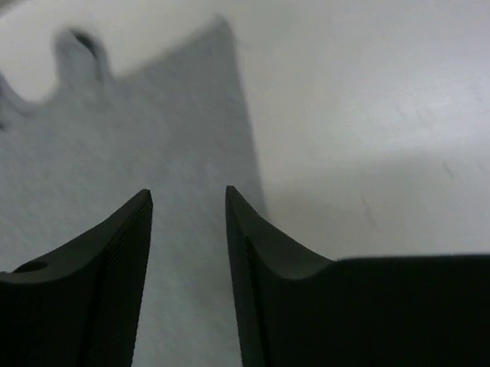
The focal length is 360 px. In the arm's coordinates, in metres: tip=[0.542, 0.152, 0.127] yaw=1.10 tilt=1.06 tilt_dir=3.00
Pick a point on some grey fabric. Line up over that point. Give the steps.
Grey fabric: at (49, 168)
Spot straight below the gripper: (266, 190)
Offset right in the picture ≈ -0.203 m
Offset up in the picture ≈ 0.021 m
Picture right, in the arm's axes = (cos(yaw), sin(yaw)) = (cos(1.10), sin(1.10)) = (0.454, 0.891)
Picture up, in the arm's axes = (-sin(yaw), cos(yaw)) = (-0.891, 0.454)
Move = offset right × picture right + offset up × picture up = -0.203 × (0.454, 0.891) + 0.021 × (-0.891, 0.454) = (-0.111, -0.171) m
New position = tip + move = (0.542, 0.152) + (-0.111, -0.171) = (0.431, -0.019) m
Distance to move = √((-0.111)² + (-0.171)²) = 0.204 m
Lined up before moving (within 0.02 m)? 0.204 ≥ 0.02, so no
